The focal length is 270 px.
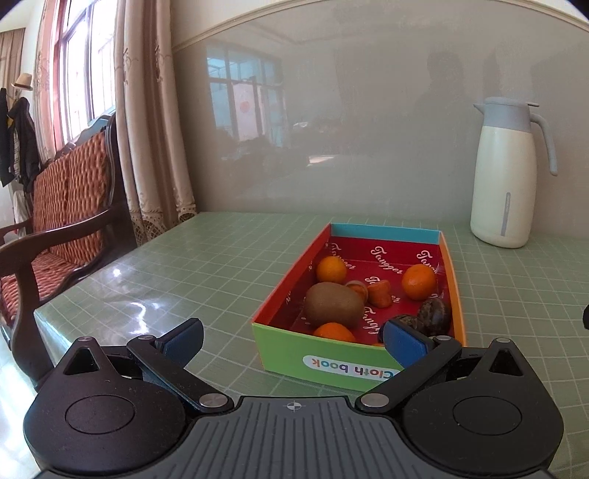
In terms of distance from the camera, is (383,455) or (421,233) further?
(421,233)

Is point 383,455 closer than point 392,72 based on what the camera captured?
Yes

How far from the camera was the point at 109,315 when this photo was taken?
0.321 meters

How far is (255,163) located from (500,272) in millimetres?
602

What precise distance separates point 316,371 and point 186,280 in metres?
0.272

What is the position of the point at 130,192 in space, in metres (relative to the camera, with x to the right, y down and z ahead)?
(-0.478, -0.182, 0.689)

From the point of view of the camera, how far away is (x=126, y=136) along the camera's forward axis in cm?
63.0

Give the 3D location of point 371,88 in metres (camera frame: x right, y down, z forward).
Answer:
(0.165, -0.353, 0.495)

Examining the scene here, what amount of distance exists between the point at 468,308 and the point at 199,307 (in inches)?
13.16

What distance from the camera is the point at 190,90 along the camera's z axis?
0.669m

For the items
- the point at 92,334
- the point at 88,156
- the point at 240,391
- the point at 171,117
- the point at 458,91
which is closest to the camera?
the point at 240,391

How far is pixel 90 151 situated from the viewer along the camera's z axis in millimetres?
781

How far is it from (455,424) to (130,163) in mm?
853

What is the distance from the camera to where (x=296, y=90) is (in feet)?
1.846

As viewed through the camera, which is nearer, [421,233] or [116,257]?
[421,233]

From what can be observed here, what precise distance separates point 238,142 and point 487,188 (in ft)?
1.951

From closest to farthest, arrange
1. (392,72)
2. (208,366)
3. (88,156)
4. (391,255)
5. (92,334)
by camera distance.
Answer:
1. (208,366)
2. (92,334)
3. (391,255)
4. (392,72)
5. (88,156)

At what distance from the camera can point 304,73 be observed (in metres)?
0.537

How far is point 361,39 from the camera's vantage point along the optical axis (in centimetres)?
45.1

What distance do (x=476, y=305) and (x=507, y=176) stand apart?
0.245 metres

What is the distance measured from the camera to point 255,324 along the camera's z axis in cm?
21.2

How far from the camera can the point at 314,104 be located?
56.1 centimetres

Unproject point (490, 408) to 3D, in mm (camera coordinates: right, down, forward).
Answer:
(49, 38, 47)
